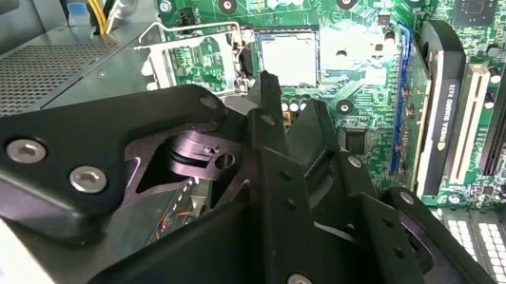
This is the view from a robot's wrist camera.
Width across the cpu seen at [288, 60], please.
Answer: about 4.0 cm
How far away from the viewer does the cpu seen at [288, 60] sit?
Answer: about 25.0 cm
